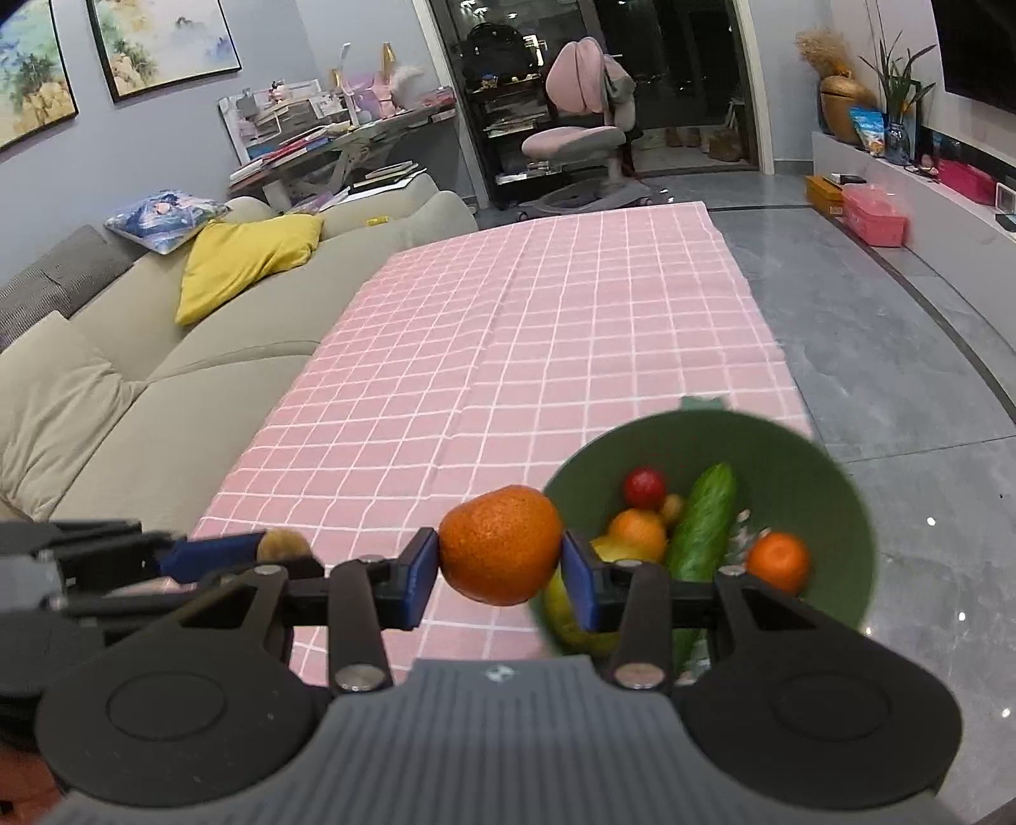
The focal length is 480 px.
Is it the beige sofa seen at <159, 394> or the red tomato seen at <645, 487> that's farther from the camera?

beige sofa

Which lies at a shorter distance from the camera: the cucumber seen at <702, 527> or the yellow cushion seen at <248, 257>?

cucumber

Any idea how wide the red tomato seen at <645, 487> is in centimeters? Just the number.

3.0

